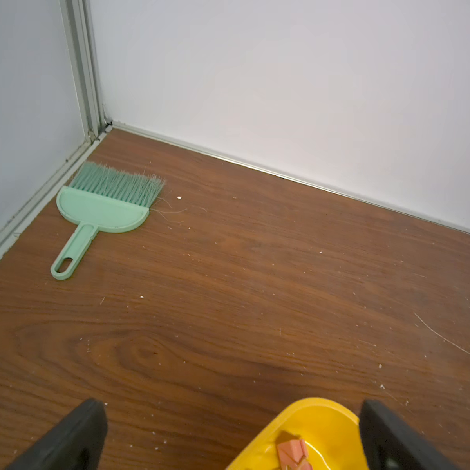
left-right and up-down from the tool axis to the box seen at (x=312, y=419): 2.9 inches right; 5.5 inches down
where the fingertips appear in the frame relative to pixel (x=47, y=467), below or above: above
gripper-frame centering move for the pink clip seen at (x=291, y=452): 2.2 inches right; 6.6 inches down
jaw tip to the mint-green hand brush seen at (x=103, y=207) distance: 14.0 inches
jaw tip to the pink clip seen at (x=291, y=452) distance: 7.5 inches
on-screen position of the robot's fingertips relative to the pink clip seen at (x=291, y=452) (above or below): above
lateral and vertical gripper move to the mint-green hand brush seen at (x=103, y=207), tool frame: 7.1 inches left; 1.1 inches down
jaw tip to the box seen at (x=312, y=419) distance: 7.0 inches
